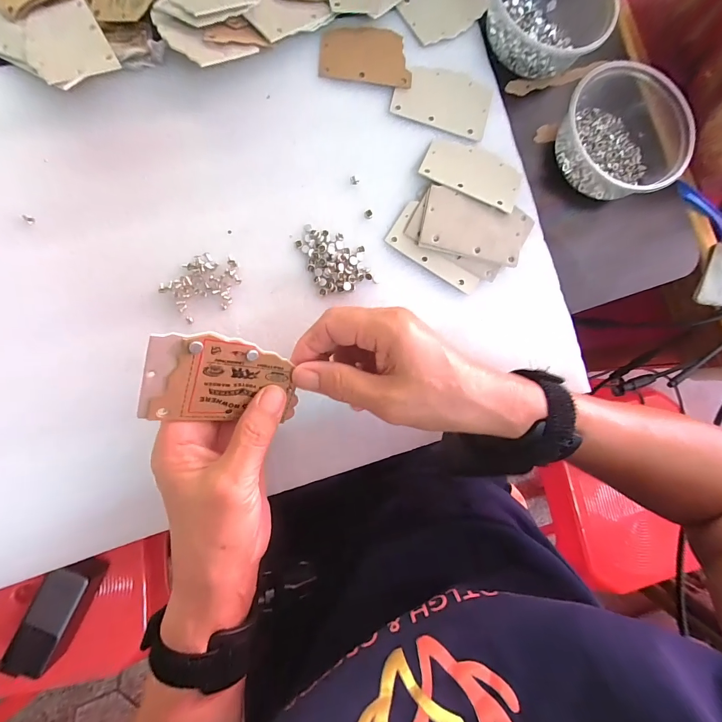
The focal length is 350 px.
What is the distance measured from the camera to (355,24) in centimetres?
30.5

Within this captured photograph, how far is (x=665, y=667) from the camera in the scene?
156 mm

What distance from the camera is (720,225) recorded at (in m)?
0.379

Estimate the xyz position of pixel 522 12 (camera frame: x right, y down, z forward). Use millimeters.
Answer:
(149, -320, 325)

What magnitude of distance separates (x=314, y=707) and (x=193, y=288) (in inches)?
10.91

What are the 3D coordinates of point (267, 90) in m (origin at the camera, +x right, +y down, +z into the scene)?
(-0.078, -0.226, 0.295)

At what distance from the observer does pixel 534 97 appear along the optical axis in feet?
1.122

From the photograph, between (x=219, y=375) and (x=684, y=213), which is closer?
(x=219, y=375)

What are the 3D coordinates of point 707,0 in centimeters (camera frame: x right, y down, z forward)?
(34.6, -36.0, 35.2)

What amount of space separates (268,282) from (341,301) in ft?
0.199

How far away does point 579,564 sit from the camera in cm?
61.1

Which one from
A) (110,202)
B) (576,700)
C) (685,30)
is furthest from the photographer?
(685,30)

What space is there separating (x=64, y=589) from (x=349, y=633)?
419 millimetres

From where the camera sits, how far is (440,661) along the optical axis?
0.618ft

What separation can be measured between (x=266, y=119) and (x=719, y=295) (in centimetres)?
47.2

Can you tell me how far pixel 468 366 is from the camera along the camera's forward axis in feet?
0.680

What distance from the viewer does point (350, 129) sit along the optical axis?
30.1cm

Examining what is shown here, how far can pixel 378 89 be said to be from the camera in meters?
0.306

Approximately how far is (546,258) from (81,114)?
0.394 metres

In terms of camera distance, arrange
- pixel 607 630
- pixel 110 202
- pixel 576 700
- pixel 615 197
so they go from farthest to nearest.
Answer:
1. pixel 615 197
2. pixel 110 202
3. pixel 607 630
4. pixel 576 700

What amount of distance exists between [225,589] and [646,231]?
1.518ft

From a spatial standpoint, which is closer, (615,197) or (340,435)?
(340,435)

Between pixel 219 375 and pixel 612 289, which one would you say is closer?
pixel 219 375
